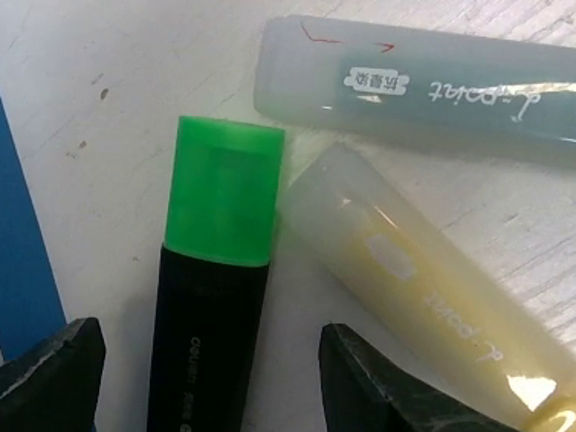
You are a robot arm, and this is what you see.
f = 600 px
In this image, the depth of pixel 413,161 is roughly 5.6 inches.
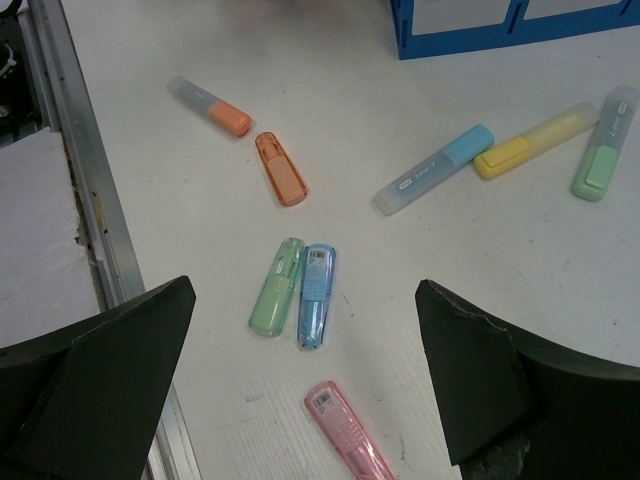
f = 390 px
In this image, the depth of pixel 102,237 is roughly 15.1 inches.
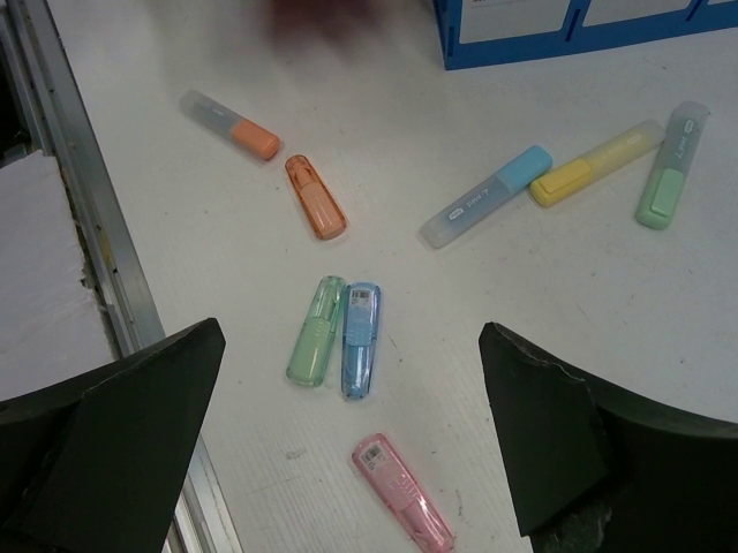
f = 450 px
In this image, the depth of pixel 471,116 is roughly 15.7 inches.
